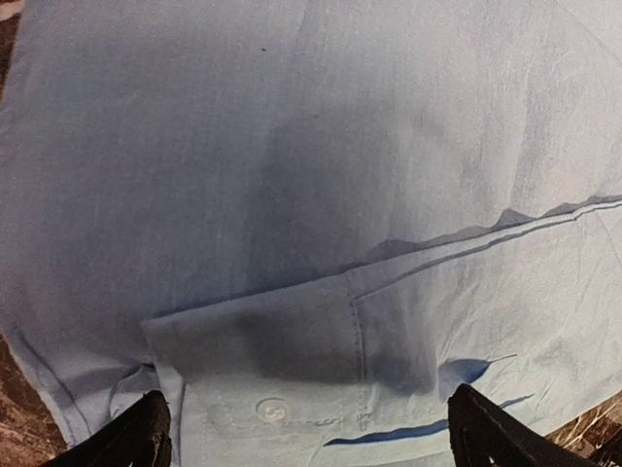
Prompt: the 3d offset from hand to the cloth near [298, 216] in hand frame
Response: Left by 0.4 centimetres, then up by 5.2 centimetres, then forward by 2.9 centimetres.

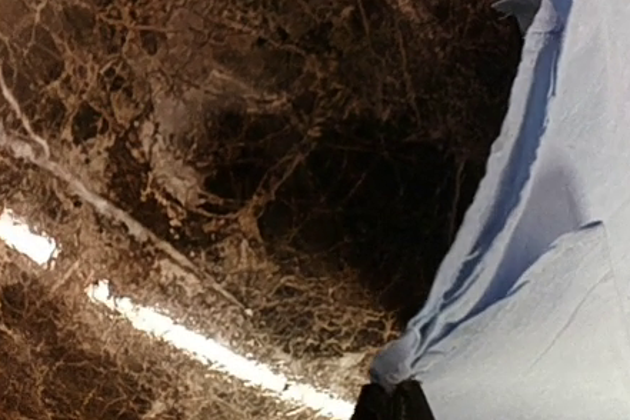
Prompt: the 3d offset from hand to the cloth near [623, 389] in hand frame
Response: Right by 11.2 centimetres, then down by 9.7 centimetres, then forward by 6.6 centimetres.

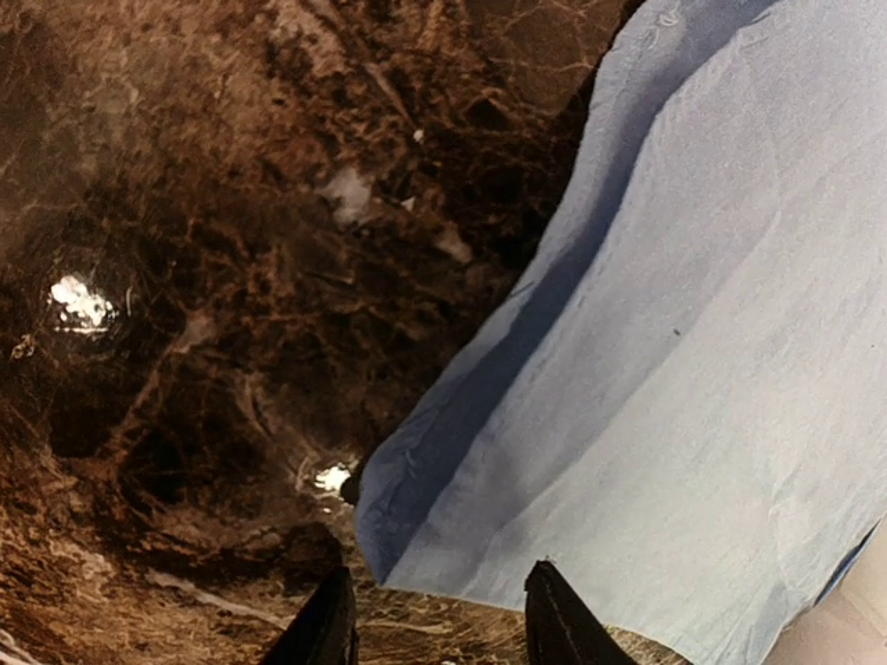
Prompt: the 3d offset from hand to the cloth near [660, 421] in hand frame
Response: Right by 5.7 centimetres, then up by 2.0 centimetres, then forward by 3.2 centimetres.

